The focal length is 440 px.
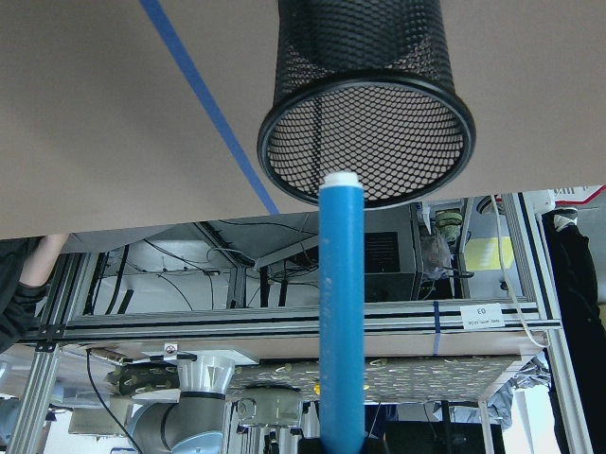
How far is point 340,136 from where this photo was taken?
24.4 centimetres

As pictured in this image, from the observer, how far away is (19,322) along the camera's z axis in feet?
3.604

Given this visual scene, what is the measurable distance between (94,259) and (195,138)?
1068 mm

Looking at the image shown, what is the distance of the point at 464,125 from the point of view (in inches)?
6.64

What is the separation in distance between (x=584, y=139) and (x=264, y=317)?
809mm

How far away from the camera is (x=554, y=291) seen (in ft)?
3.049

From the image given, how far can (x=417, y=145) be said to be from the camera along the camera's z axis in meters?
0.224

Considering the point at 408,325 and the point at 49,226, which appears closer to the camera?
the point at 49,226

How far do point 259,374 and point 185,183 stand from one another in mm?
1049

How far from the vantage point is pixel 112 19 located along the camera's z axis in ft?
0.805

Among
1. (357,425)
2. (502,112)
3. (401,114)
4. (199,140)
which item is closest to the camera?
(357,425)

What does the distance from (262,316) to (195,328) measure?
0.167 metres

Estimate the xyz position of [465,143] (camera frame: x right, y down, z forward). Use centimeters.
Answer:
(6.7, -3.4, 18.0)

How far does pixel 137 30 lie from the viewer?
0.251 m

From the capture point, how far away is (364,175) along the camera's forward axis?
0.235 meters

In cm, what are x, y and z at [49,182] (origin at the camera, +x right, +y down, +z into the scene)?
(-23.1, -4.0, 39.7)

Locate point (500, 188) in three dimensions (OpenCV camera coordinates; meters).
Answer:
(0.173, -0.032, 0.384)

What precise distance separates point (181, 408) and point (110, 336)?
254 mm

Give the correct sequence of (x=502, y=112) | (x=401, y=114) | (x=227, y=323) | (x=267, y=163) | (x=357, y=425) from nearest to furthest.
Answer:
(x=357, y=425) → (x=267, y=163) → (x=401, y=114) → (x=502, y=112) → (x=227, y=323)

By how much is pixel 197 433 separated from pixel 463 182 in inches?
38.07

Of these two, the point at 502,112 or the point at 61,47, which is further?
the point at 502,112

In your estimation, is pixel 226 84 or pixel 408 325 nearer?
pixel 226 84

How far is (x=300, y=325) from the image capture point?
3.259ft
